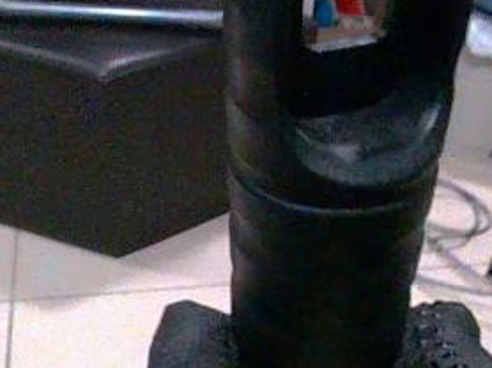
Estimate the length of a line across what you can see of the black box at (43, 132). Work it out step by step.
True span ≈ 31.2 cm
Opposite edges: (28, 228), (62, 24)
Span in the image = √((62 − 28)² + (228 − 24)²) = 207 px
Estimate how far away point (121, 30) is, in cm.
96.4
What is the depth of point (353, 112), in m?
0.070
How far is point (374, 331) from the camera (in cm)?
8.5
